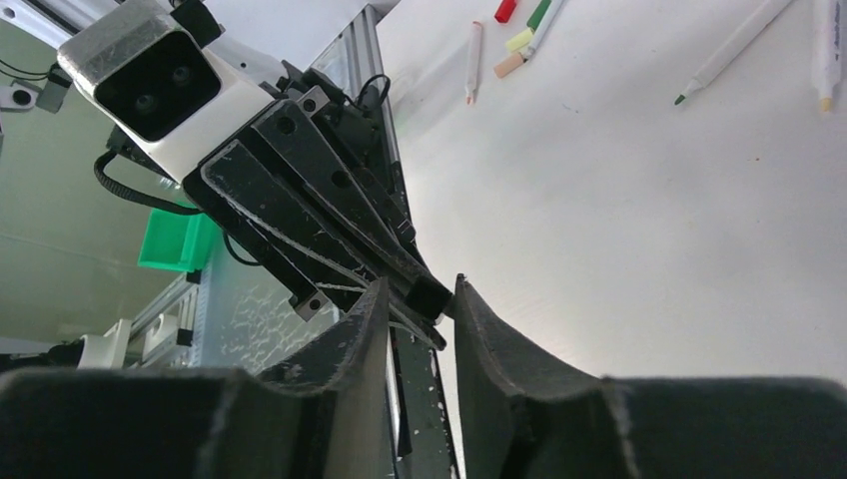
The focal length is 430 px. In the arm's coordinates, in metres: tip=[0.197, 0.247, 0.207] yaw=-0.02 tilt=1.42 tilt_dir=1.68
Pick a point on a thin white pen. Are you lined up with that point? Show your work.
Thin white pen: at (474, 45)
Where the gripper would land if lowered straight down: (616, 370)
Error right in the picture ≈ -0.079 m
Error up in the picture ≈ 0.363 m
Picture right, in the arm's axes = (cos(yaw), sin(yaw)) = (cos(-0.02), sin(-0.02)) = (1.000, -0.020)
Picture up, in the arm's axes = (-sin(yaw), cos(yaw)) = (0.020, 1.000)
Move = error right · picture right + error up · picture up = -0.079 · (1.000, -0.020) + 0.363 · (0.020, 1.000) = (-0.072, 0.365) m
New position = tip + move = (0.197, 0.247) + (-0.072, 0.365) = (0.125, 0.612) m
Distance to move = √((-0.072)² + 0.365²) = 0.372 m
Lined up (within 0.02 m)? 0.372 ≥ 0.02, so no
